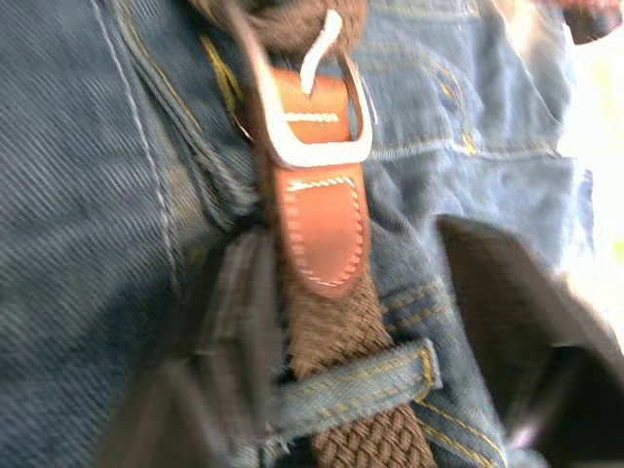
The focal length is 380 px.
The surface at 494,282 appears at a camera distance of 73 mm.
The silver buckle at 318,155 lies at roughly 96 mm from the camera.
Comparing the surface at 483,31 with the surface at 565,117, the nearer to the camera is the surface at 483,31.
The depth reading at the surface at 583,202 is 228 mm.
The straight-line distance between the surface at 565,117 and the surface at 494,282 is 222 mm.
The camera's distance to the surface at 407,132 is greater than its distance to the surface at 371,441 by 53 mm.
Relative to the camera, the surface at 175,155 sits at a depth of 91 mm.
